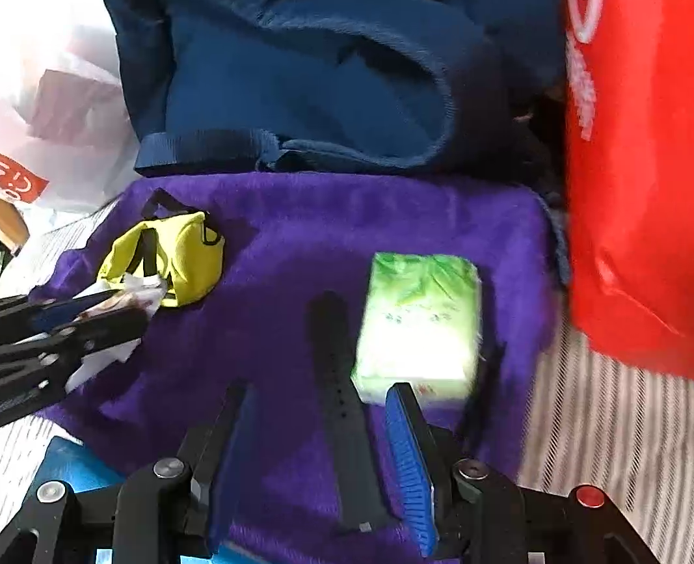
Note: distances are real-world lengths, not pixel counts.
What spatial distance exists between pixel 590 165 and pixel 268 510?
220 mm

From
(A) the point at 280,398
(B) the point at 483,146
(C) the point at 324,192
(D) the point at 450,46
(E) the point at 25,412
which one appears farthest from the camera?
(C) the point at 324,192

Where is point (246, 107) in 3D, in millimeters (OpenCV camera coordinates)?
(-77, -139, 289)

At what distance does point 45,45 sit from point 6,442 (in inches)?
15.76

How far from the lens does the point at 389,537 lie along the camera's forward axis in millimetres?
152

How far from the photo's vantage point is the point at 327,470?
0.179 m

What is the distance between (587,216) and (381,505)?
0.522 ft

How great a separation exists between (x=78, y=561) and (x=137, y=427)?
0.183 meters

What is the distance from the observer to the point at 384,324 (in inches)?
7.30

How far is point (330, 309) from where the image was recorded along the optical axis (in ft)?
0.749

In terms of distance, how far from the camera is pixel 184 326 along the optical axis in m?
0.249

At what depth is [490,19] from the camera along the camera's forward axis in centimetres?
18.1

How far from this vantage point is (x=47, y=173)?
0.313m

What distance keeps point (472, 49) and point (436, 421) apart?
17.2 centimetres

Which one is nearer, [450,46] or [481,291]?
[450,46]

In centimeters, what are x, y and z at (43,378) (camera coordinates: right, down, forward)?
(-12.2, 3.9, 12.5)

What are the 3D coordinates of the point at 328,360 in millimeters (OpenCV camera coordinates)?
(-10, 42, 211)

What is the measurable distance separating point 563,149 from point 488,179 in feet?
0.212

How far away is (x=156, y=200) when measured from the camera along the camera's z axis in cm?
26.2

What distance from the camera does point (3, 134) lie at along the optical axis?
0.829 ft

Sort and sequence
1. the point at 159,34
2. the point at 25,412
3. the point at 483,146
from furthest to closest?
1. the point at 159,34
2. the point at 483,146
3. the point at 25,412

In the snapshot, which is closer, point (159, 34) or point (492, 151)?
point (492, 151)
